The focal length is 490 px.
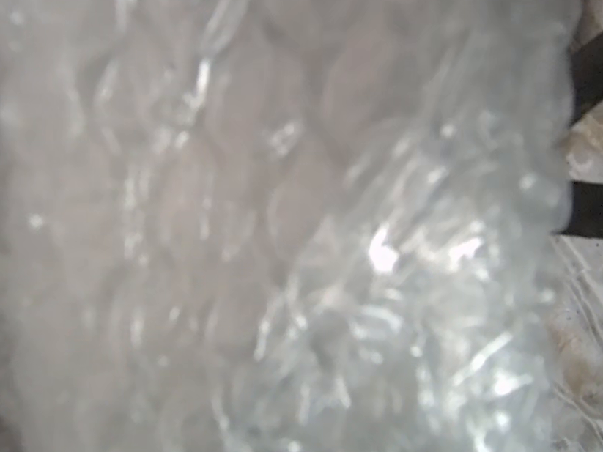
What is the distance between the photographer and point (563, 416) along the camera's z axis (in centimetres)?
16.7

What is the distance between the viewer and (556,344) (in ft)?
0.52

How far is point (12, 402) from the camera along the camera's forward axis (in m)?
0.09

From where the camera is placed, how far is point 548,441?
0.17 metres
